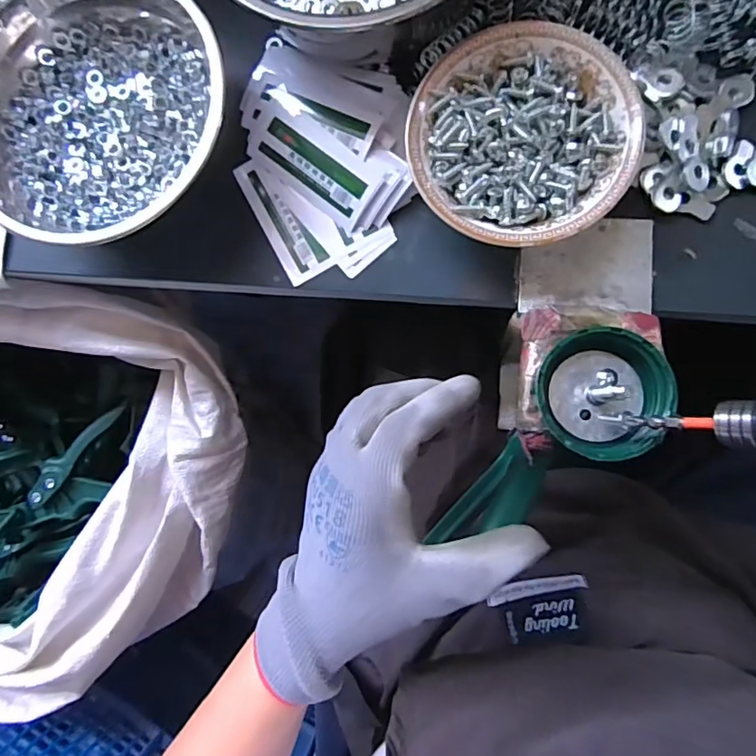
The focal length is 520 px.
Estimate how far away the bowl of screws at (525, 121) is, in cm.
29.4
